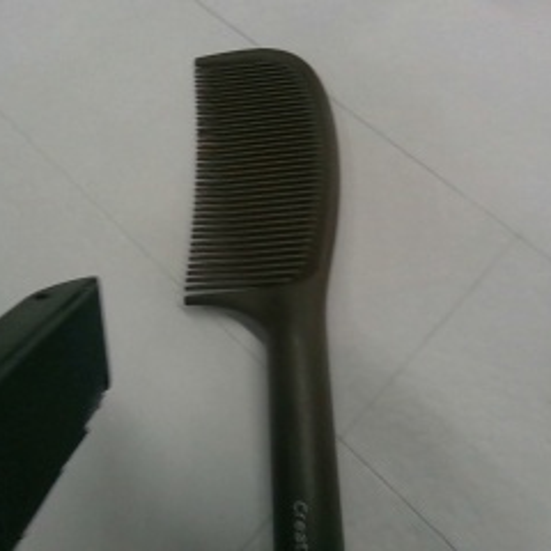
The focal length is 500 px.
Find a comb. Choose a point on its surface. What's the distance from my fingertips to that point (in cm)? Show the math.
Where the fingertips would meet: pixel (327, 304), depth ≈ 11.2 cm
Comb: pixel (274, 196), depth ≈ 17.6 cm
Ahead = object depth − fingertip depth = 17.6 − 11.2 = 6.4 cm
Right of the fingertips ≈ -1.4 cm
Down from the fingertips ≈ -3.4 cm
Total distance = √(ahead² + right² + down²) = √(6.4² + (-1.4)² + (-3.4)²) = 7.4 cm
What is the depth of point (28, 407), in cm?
6.9
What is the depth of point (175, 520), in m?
0.146
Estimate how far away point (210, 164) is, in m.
0.185
